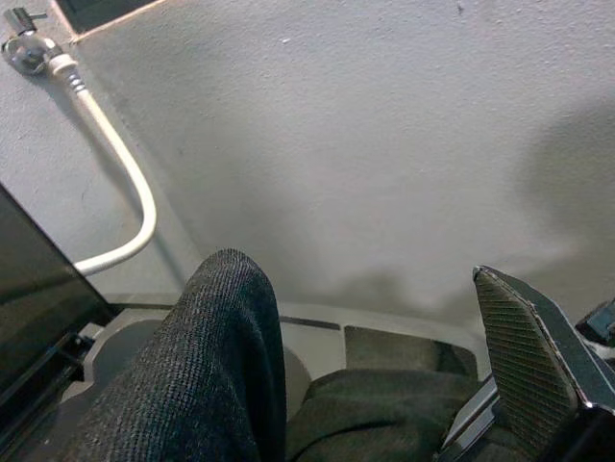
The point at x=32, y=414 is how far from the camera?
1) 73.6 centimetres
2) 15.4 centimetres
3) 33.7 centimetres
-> 3
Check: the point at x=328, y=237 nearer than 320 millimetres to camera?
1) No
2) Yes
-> 1
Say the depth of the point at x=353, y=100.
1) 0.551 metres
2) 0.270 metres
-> 1
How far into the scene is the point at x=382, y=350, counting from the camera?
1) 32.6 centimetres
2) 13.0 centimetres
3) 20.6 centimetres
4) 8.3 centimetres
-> 1
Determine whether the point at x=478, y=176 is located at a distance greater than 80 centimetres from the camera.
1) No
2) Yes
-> 1
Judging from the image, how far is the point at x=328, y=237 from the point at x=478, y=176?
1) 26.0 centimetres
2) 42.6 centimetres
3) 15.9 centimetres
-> 1
